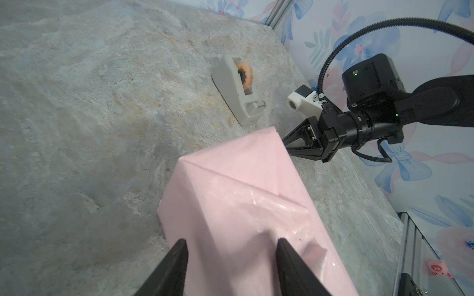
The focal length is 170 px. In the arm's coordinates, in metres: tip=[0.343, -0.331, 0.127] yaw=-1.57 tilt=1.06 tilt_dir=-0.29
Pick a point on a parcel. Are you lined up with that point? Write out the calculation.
Parcel: at (244, 205)
Where the gripper would land if lowered straight down: (234, 244)
Error right in the picture ≈ -0.001 m
Error up in the picture ≈ 0.017 m
Picture right, in the arm's axes = (cos(yaw), sin(yaw)) = (cos(-1.57), sin(-1.57)) = (0.001, -1.000)
Picture up, in the arm's axes = (-sin(yaw), cos(yaw)) = (1.000, 0.001)
Move = error right · picture right + error up · picture up = -0.001 · (0.001, -1.000) + 0.017 · (1.000, 0.001) = (0.017, 0.001) m
Goal = tip + move = (0.343, -0.331) + (0.017, 0.001) = (0.360, -0.330) m
Distance to move = √(0.017² + 0.001²) = 0.017 m
Lined up (within 0.02 m)? 0.017 < 0.02, so yes
